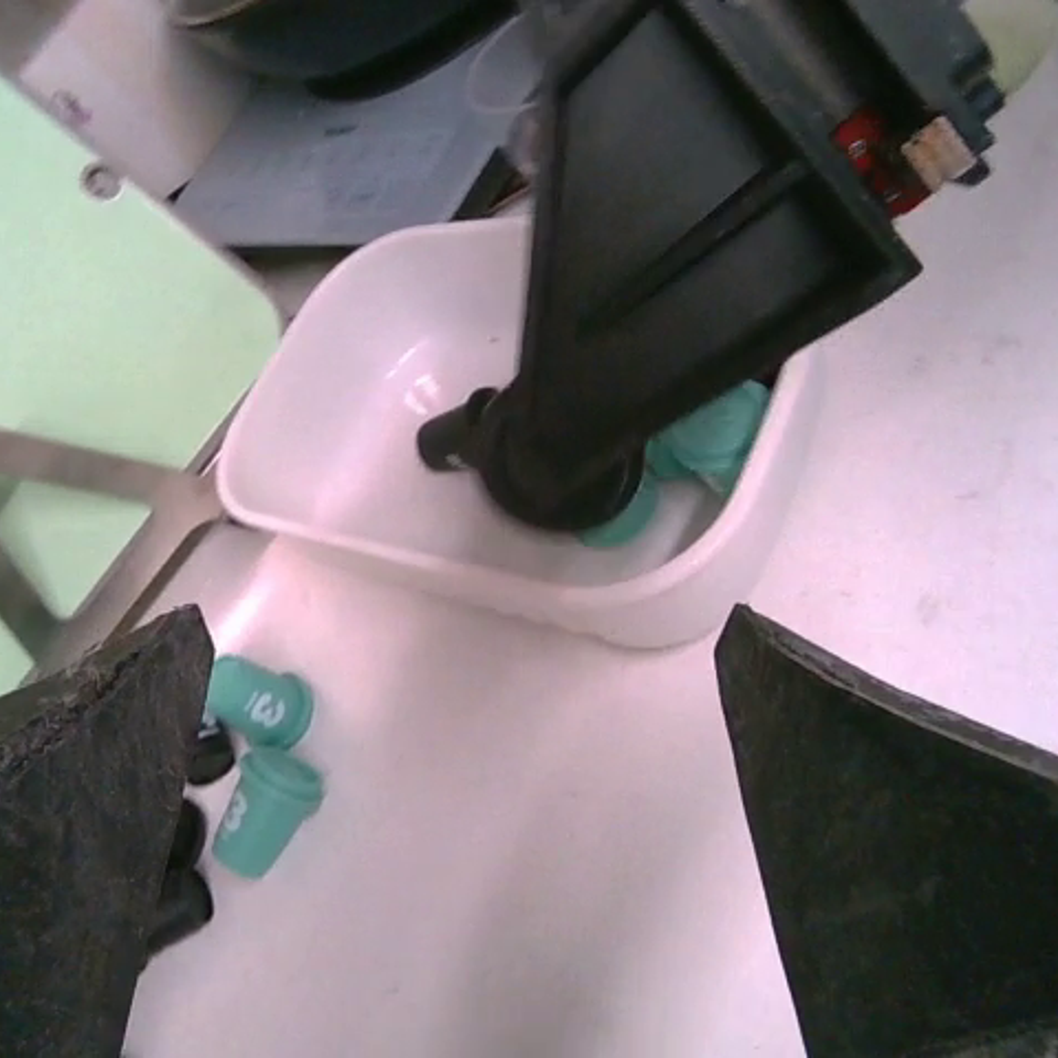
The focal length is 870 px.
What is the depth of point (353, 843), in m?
0.332
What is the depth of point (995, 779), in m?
0.076
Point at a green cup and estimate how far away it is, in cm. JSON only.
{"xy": [276, 794], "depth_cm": 32.7}
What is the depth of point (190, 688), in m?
0.143
